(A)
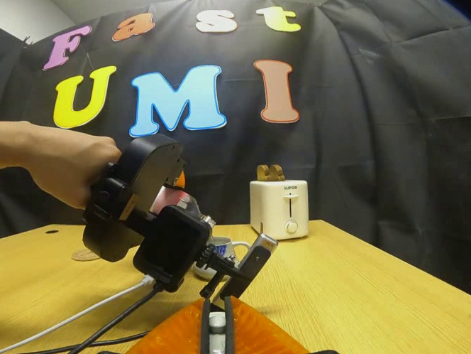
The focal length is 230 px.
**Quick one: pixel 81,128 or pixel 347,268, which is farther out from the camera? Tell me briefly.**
Of pixel 347,268 and pixel 81,128, the one with the larger depth is pixel 81,128.

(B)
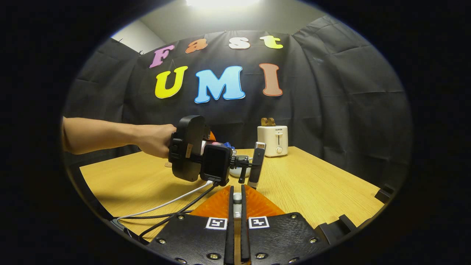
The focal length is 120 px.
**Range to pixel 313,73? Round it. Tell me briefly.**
The camera sees pixel 313,73 at a depth of 62 cm.

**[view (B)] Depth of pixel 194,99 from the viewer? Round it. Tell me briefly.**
Pixel 194,99 is at a depth of 75 cm.

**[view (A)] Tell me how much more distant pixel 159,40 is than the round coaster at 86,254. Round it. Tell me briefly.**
Taking the round coaster at 86,254 as the reference, pixel 159,40 is farther away by 38 cm.

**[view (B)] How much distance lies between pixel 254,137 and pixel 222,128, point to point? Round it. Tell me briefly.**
Pixel 254,137 and pixel 222,128 are 22 cm apart.

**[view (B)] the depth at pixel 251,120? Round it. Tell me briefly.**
The z-distance from the camera to pixel 251,120 is 76 cm.

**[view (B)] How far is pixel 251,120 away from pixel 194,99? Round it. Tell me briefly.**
Pixel 194,99 lies at a distance from pixel 251,120 of about 42 cm.

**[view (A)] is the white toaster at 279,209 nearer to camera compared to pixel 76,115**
Yep

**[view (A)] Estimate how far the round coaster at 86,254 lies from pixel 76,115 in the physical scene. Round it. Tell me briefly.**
Between pixel 76,115 and the round coaster at 86,254, the distance is 64 cm.

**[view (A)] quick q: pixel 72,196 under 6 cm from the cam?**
Nope

